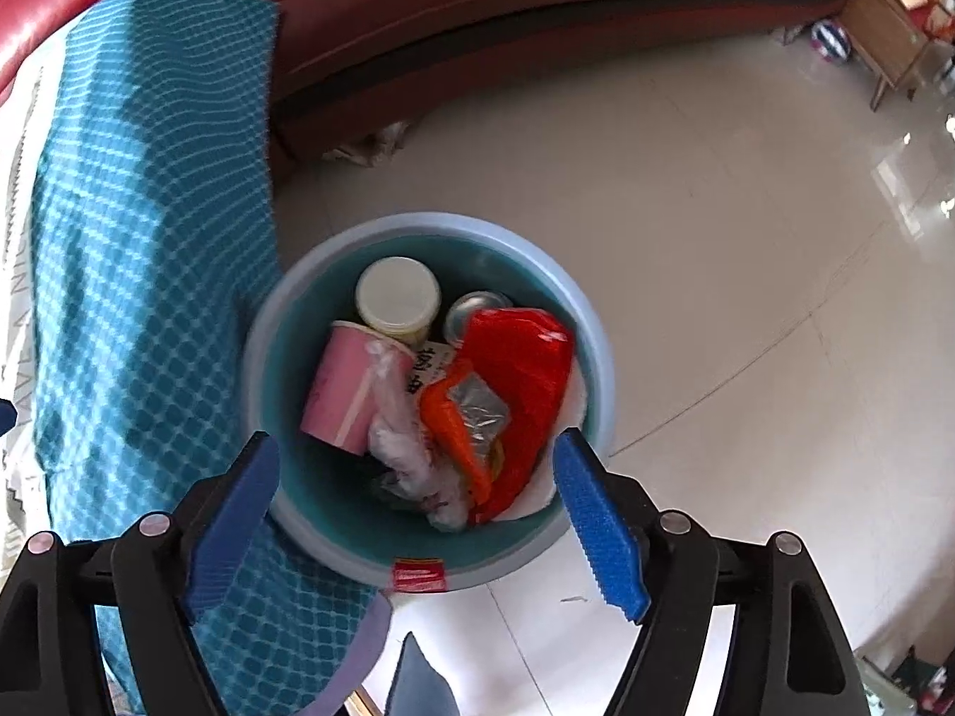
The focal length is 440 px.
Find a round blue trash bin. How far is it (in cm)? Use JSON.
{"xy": [593, 358], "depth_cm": 23.8}
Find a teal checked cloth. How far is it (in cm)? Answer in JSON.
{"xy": [155, 210], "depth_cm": 22.1}
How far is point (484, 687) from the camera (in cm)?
53.2
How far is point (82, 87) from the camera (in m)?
0.26
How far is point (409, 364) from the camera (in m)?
0.31
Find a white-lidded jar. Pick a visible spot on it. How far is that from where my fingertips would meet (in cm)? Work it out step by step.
Where the fingertips would meet: pixel (420, 444), depth ≈ 12.9 cm
White-lidded jar: pixel (399, 294), depth ≈ 29.0 cm
Forward = object depth − fingertip depth = 29.0 − 12.9 = 16.1 cm
Right of the fingertips ≈ -1.3 cm
Down from the fingertips ≈ -5.7 cm
Total distance = √(forward² + right² + down²) = √(16.1² + (-1.3)² + (-5.7)²) = 17.1 cm
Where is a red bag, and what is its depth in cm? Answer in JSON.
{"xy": [523, 358], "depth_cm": 28.0}
